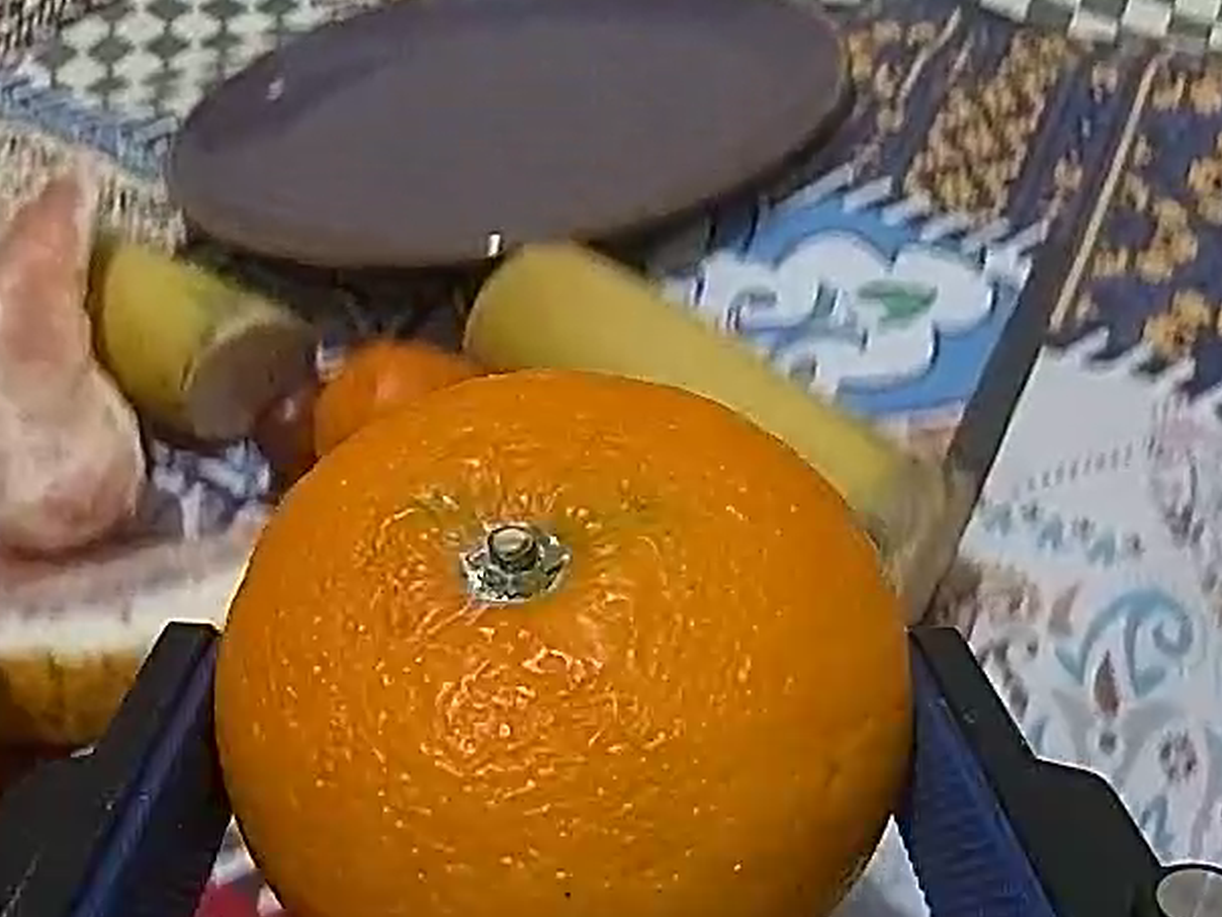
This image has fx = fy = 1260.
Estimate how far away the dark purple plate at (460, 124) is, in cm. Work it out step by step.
Actual span ≈ 19.0 cm
Opposite edges: (167, 173), (843, 54)
Apparent span = √((843 − 167)² + (173 − 54)²) = 686 px
Depth = focal length × actual span ÷ apparent span = 1260 × 19.0 ÷ 686 = 34.9 cm
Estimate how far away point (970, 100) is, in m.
0.311
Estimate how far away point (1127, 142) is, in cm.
29.8
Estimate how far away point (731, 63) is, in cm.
35.1
